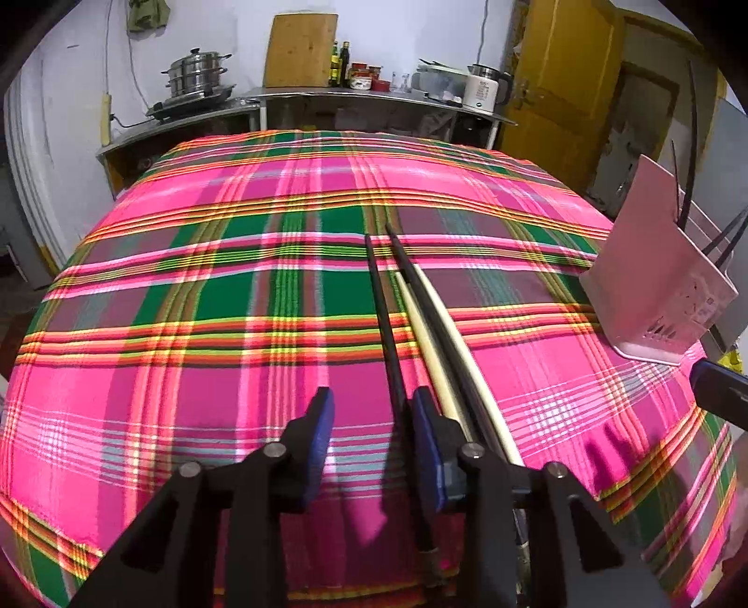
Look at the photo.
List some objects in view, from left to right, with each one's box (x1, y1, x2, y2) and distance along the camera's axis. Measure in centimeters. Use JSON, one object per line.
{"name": "small jar", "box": [350, 71, 372, 90], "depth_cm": 99.9}
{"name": "black chopstick", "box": [365, 234, 435, 553], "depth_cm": 9.0}
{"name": "small jar", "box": [371, 80, 390, 92], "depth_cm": 103.0}
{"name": "cream chopstick", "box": [395, 272, 474, 442], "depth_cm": 12.8}

